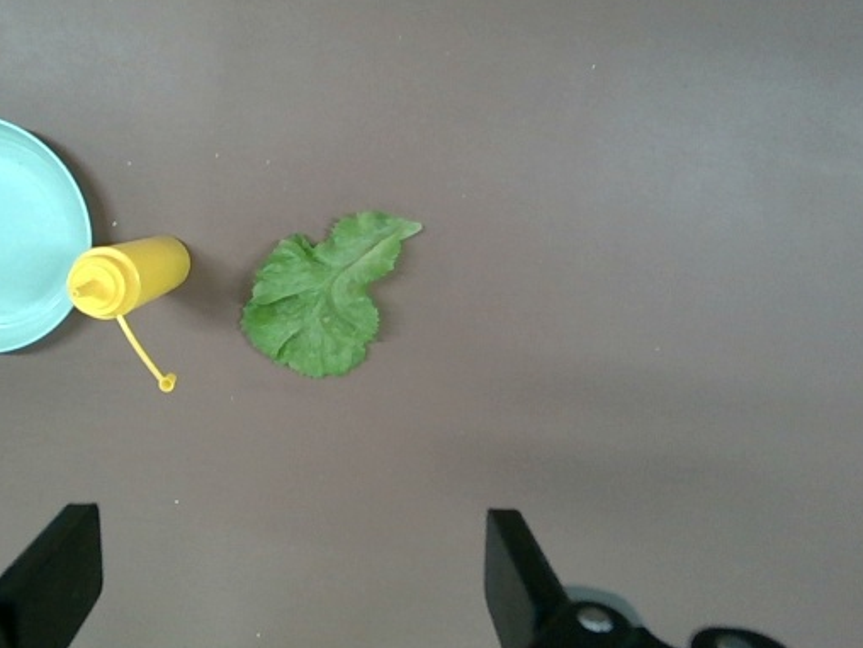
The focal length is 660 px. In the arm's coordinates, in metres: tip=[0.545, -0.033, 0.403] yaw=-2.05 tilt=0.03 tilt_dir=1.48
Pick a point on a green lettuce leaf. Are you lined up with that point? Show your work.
Green lettuce leaf: at (323, 289)
Where the gripper would land: (337, 296)
Error right in the image ~ -0.013 m
Error up in the image ~ 0.005 m
Image right, in the arm's axes = (cos(yaw), sin(yaw)) = (cos(-2.05), sin(-2.05)) = (-0.461, -0.887)
Image up, in the arm's axes = (-sin(yaw), cos(yaw)) = (0.887, -0.461)
Move = error right * image right + error up * image up = -0.013 * (-0.461, -0.887) + 0.005 * (0.887, -0.461) = (0.010, 0.009) m
Target = tip + move = (0.545, -0.033) + (0.010, 0.009) = (0.555, -0.024) m
Distance to move = sqrt(0.010**2 + 0.009**2) = 0.013 m
Lined up (within 0.02 m)? 0.013 < 0.02, so yes
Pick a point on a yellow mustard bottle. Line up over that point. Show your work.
Yellow mustard bottle: at (128, 278)
Where the gripper would land: (337, 296)
Error right in the image ~ -0.132 m
Error up in the image ~ 0.031 m
Image right, in the arm's axes = (cos(yaw), sin(yaw)) = (cos(-2.05), sin(-2.05)) = (-0.461, -0.887)
Image up, in the arm's axes = (-sin(yaw), cos(yaw)) = (0.887, -0.461)
Move = error right * image right + error up * image up = -0.132 * (-0.461, -0.887) + 0.031 * (0.887, -0.461) = (0.088, 0.103) m
Target = tip + move = (0.545, -0.033) + (0.088, 0.103) = (0.633, 0.070) m
Distance to move = sqrt(0.088**2 + 0.103**2) = 0.135 m
Lined up already (within 0.02 m)? 0.135 >= 0.02, so no
